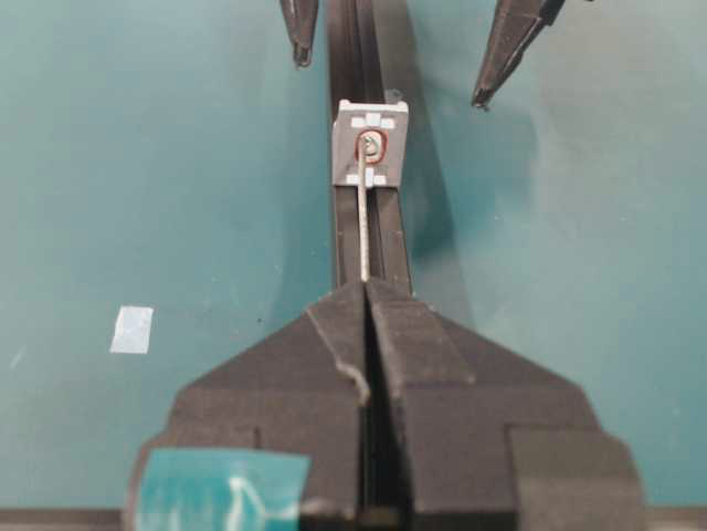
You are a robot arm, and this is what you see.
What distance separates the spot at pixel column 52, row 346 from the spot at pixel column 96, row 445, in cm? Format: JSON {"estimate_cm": 4}
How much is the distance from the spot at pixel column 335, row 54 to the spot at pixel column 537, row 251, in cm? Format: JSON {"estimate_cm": 10}
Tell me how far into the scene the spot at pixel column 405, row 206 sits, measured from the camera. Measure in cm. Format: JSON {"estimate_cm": 27}
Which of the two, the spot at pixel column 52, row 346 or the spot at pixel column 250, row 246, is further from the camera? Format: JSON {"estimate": "spot at pixel column 250, row 246"}
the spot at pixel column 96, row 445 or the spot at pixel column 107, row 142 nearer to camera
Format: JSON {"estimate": "spot at pixel column 96, row 445"}
